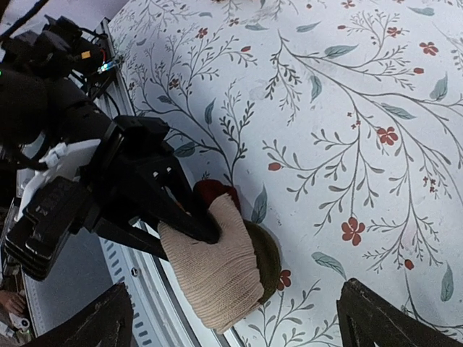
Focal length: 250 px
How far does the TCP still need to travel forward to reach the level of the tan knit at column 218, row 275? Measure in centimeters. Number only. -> 4.0
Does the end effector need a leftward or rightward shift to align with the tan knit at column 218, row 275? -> left
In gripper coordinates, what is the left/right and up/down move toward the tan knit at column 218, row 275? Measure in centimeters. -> left 1.0, down 3.2
